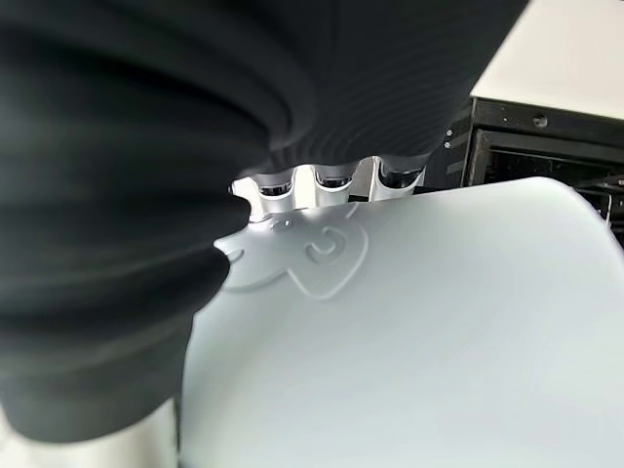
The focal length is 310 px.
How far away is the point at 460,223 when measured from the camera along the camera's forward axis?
0.308ft

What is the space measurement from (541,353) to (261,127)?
8.2 cm

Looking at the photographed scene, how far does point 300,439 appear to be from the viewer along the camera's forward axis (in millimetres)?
70

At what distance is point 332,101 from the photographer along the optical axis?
0.241 ft

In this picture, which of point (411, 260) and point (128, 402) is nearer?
point (128, 402)

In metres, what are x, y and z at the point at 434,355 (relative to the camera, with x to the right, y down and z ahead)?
(0.034, 0.026, 0.075)

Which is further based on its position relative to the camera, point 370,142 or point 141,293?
point 370,142

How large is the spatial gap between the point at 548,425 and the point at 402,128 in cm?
7.8

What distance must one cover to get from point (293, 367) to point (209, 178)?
0.164 feet

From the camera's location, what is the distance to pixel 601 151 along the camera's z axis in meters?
0.24

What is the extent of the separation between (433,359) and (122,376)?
0.07 metres

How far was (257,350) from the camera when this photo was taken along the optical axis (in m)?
0.08

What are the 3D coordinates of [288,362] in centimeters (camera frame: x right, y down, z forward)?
(-0.2, 2.9, 7.9)

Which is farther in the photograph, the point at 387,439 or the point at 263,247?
the point at 263,247

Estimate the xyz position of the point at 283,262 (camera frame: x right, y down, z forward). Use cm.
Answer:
(-0.4, 0.4, 9.5)

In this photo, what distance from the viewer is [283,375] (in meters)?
0.08

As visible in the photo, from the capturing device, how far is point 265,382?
77 millimetres

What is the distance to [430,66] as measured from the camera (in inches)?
2.71

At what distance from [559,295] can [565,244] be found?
0.67 inches

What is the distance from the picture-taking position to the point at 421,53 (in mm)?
65

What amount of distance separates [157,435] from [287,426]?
2.9 cm
